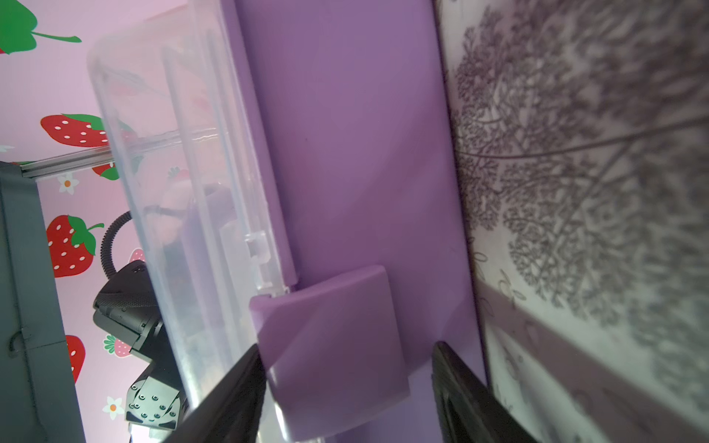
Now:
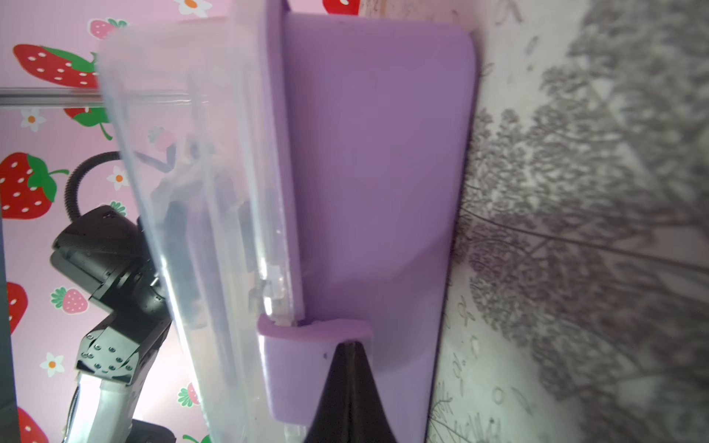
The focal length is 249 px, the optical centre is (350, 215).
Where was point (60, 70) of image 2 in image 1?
[83, 133]
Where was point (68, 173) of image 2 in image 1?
[103, 228]
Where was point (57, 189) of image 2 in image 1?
[96, 243]
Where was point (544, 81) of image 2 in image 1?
out of view
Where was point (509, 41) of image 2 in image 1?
out of view
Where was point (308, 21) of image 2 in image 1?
out of view
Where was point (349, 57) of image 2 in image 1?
out of view
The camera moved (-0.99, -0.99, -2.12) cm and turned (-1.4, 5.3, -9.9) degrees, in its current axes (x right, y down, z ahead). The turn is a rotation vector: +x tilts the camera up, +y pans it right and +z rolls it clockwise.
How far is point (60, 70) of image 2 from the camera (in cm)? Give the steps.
Same point in image 1: (83, 133)
Lens distortion: small, but non-square pixels can throw off triangulation
Depth: about 58.3 cm
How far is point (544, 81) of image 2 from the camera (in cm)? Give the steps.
Same point in image 1: out of view, so can't triangulate
Depth: about 6.2 cm
